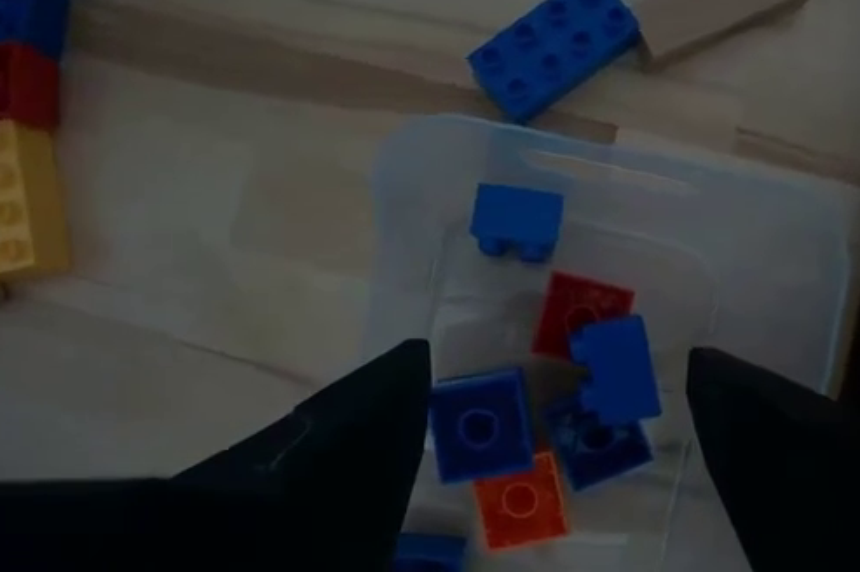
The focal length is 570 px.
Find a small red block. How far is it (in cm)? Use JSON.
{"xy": [2, 75], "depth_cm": 23.6}
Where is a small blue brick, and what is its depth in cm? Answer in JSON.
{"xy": [580, 28], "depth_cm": 22.5}
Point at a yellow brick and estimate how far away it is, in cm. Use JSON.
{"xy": [6, 190], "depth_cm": 23.4}
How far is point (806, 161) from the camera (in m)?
0.24
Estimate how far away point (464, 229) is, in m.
0.24
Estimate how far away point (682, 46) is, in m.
0.23
